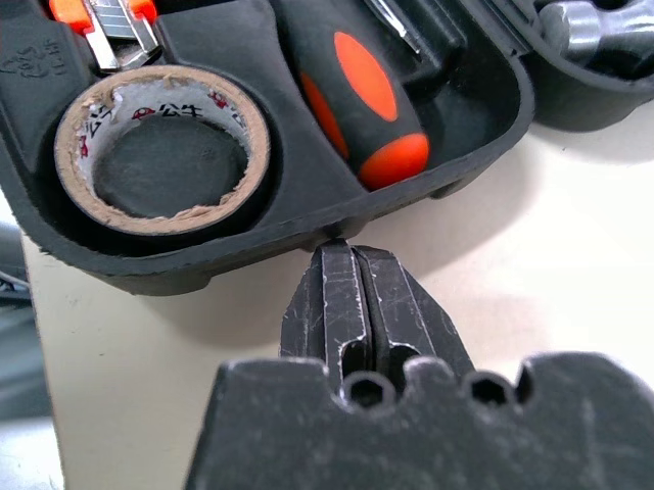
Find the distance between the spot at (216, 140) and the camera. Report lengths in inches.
Around 4.5in.
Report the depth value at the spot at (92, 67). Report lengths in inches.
I'd estimate 4.5in.
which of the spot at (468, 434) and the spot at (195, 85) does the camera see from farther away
The farther one is the spot at (195, 85).
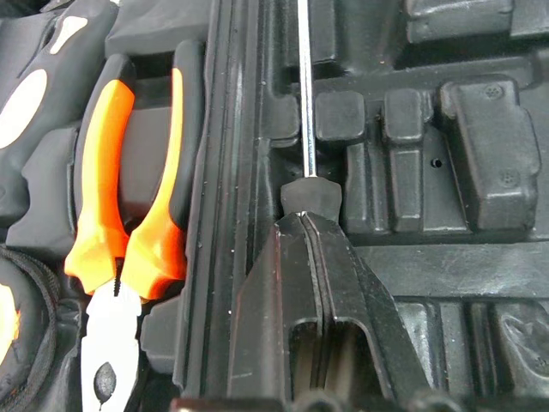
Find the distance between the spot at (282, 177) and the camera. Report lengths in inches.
Around 4.6in.
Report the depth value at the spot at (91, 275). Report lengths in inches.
I'd estimate 4.4in.
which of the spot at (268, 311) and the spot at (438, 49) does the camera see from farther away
The farther one is the spot at (438, 49).
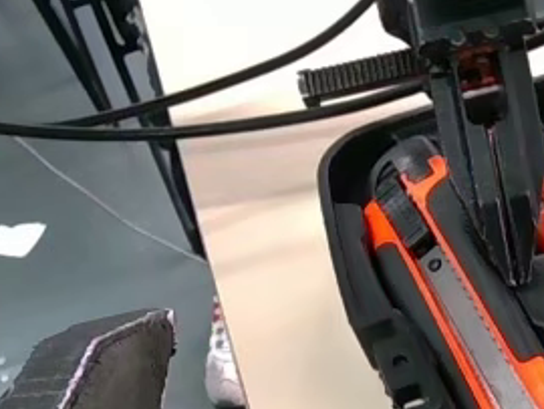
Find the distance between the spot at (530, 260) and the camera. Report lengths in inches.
Around 9.8in.
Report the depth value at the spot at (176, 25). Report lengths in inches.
I'd estimate 19.3in.
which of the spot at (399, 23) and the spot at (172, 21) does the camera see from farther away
The farther one is the spot at (172, 21).
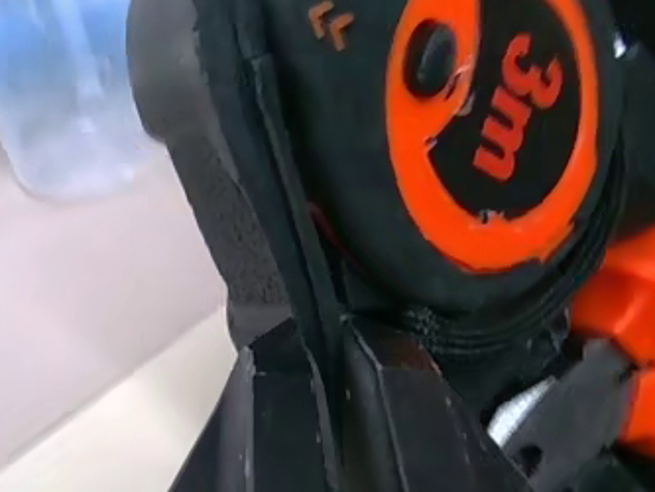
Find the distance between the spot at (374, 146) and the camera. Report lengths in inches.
Around 3.6in.
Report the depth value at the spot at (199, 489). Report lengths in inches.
I'd estimate 2.5in.
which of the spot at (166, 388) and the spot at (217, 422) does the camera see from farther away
The farther one is the spot at (166, 388).
